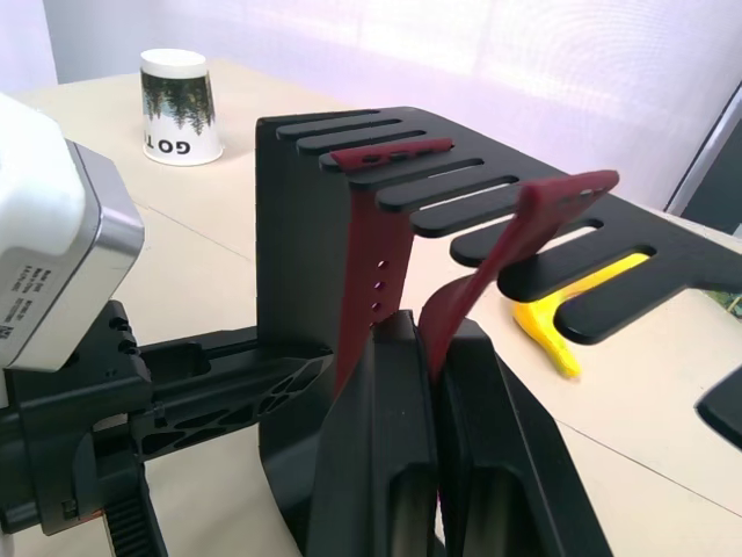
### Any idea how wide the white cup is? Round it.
Roughly 6cm.

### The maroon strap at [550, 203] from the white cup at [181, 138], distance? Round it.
Roughly 45cm.

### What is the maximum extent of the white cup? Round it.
Roughly 11cm.

